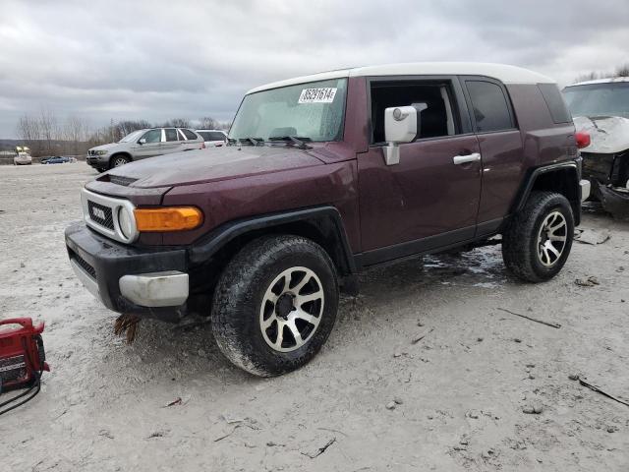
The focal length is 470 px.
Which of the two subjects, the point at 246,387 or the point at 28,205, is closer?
the point at 246,387

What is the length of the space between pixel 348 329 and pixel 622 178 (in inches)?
212

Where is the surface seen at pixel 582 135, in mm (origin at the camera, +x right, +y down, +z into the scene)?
(2885, -1085, 5027)

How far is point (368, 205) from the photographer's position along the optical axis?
3.16 m

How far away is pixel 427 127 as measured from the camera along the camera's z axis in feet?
11.8

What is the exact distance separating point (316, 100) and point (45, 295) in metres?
3.11

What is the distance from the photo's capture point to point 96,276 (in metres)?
2.64

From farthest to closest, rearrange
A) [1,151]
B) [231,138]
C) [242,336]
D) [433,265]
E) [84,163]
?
1. [1,151]
2. [84,163]
3. [433,265]
4. [231,138]
5. [242,336]

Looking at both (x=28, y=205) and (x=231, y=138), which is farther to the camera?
(x=28, y=205)

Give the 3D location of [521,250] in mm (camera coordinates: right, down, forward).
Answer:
(1825, 126, 4117)

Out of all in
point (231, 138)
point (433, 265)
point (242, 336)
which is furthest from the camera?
point (433, 265)

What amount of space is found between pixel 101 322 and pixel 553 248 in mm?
4053

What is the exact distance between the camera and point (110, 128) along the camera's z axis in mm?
51656

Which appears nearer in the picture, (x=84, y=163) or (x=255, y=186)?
(x=255, y=186)

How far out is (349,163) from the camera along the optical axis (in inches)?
120

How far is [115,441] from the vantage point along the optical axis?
2367 millimetres

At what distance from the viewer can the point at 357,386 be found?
279 cm

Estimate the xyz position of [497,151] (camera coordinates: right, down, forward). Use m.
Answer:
(1.50, -0.69, 3.83)

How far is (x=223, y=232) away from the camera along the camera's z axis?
2598mm

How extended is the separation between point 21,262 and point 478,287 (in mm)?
5016

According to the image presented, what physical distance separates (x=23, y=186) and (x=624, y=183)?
1426 cm

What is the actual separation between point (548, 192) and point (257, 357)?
3193 mm

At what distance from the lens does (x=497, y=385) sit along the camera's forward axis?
2723 millimetres
